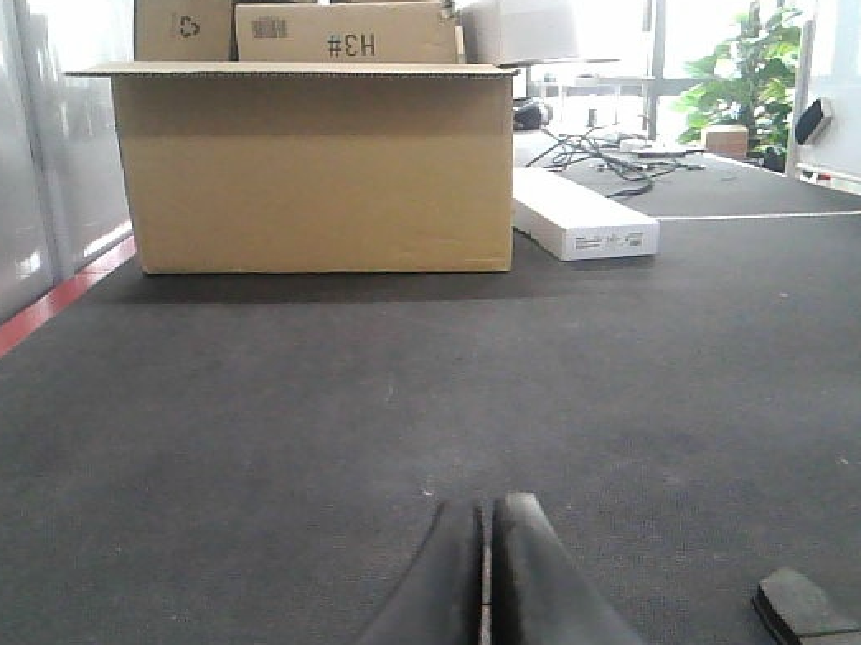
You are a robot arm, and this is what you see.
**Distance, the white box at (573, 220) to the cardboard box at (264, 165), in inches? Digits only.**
16.2

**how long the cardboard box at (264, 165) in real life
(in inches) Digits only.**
17.7

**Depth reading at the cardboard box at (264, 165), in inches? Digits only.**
37.8

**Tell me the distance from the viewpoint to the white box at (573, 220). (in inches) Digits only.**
43.9

